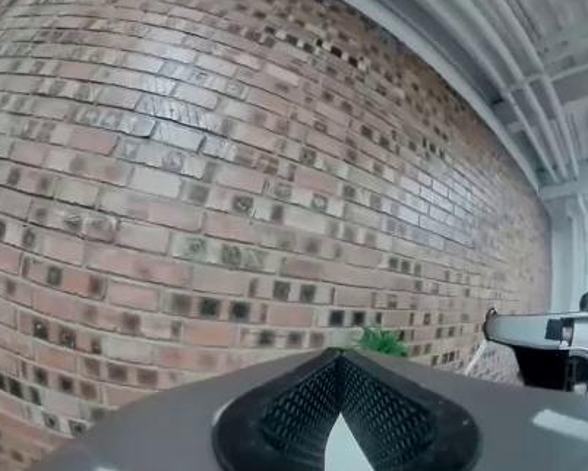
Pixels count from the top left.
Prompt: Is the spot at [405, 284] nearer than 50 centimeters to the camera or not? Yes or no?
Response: No.

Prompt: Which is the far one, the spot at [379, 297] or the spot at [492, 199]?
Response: spot at [492, 199]

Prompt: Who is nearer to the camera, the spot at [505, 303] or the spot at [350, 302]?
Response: spot at [350, 302]

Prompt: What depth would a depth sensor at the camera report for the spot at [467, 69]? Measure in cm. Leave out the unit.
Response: 113.6

